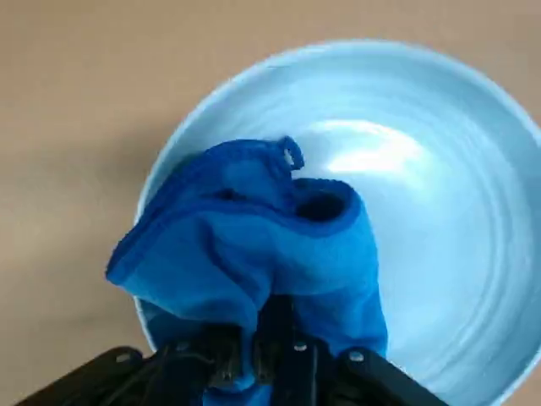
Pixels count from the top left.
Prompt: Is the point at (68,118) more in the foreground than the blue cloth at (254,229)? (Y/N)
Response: N

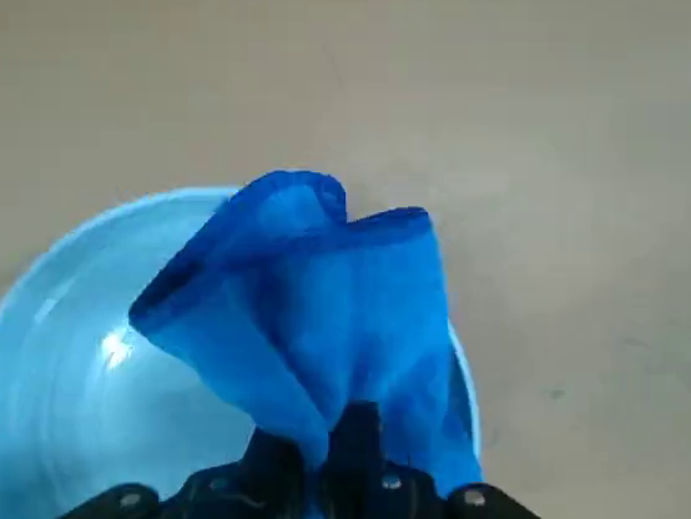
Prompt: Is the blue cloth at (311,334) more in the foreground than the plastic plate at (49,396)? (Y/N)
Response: Y

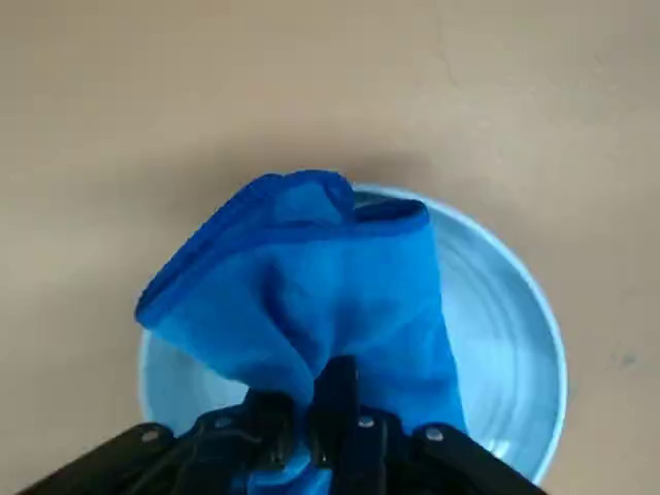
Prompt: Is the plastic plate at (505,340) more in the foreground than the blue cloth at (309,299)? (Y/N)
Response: N

